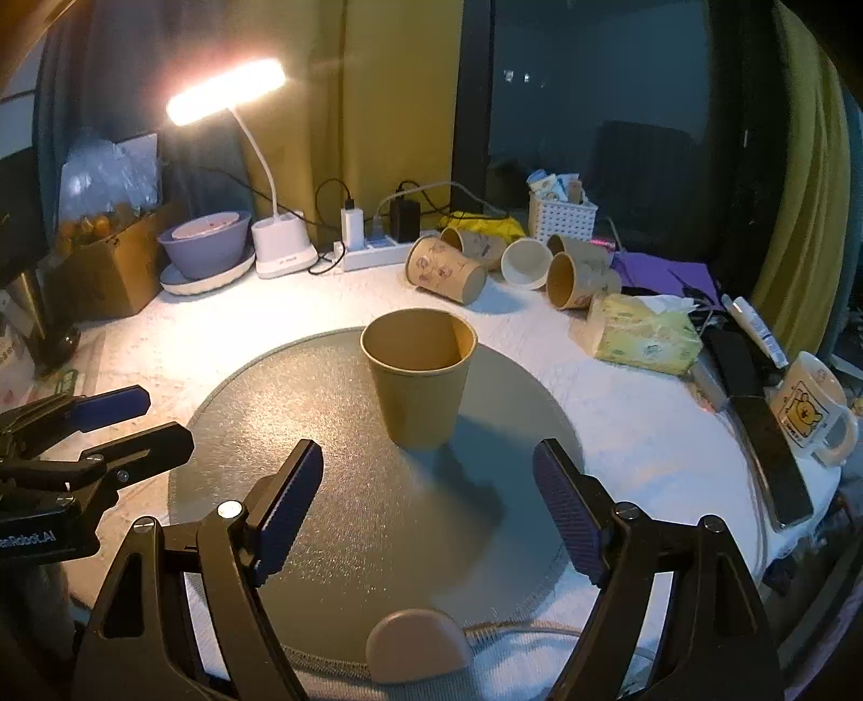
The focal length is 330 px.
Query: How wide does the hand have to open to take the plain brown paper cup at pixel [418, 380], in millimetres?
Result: The breadth of the plain brown paper cup at pixel [418, 380] is about 60 millimetres.
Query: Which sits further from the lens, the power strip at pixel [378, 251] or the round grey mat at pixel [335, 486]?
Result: As for the round grey mat at pixel [335, 486] and the power strip at pixel [378, 251], the farther away is the power strip.
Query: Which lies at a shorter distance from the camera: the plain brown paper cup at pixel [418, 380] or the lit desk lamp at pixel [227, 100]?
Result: Looking at the plain brown paper cup at pixel [418, 380] and the lit desk lamp at pixel [227, 100], what sits nearer the lens is the plain brown paper cup.
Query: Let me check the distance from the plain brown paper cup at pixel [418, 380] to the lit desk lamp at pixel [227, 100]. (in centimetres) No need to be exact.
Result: distance from the plain brown paper cup at pixel [418, 380] to the lit desk lamp at pixel [227, 100] is roughly 40 centimetres
